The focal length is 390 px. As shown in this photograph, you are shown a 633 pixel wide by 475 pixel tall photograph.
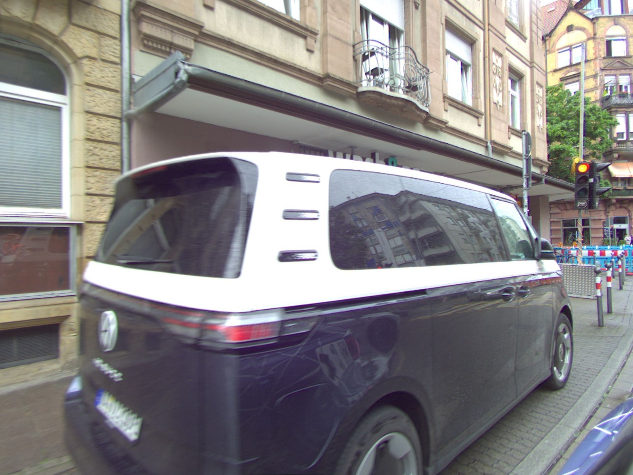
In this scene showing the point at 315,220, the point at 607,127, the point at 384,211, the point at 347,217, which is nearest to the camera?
the point at 315,220

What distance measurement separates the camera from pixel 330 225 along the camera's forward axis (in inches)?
68.7

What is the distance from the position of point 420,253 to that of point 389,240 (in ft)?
4.23

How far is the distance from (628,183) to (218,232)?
40249mm

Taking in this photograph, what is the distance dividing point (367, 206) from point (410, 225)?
0.31 m

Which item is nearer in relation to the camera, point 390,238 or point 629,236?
point 390,238

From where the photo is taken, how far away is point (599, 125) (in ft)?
93.4

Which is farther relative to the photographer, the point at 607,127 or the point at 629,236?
the point at 629,236

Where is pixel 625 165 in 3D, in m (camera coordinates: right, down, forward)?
(23.88, -5.38, 32.06)

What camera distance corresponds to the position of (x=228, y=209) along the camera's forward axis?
1715 mm

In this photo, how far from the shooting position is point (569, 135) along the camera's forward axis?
29.1 meters

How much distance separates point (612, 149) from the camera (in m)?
31.9

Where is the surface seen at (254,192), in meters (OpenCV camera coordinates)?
(-0.29, -0.20, 1.82)

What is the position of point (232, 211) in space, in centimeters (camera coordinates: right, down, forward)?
(-38, -11, 174)

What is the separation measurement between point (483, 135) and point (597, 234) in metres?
27.5

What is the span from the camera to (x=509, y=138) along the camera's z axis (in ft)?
44.1

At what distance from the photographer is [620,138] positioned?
31739 millimetres

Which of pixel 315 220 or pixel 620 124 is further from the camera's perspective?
pixel 620 124

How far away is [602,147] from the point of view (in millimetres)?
27816

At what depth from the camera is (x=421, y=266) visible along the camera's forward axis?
3.23 m

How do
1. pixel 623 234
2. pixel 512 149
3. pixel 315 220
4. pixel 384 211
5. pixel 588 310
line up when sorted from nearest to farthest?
pixel 315 220 → pixel 384 211 → pixel 588 310 → pixel 512 149 → pixel 623 234

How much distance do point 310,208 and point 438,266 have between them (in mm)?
1863

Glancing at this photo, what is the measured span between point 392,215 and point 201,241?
1.00 m
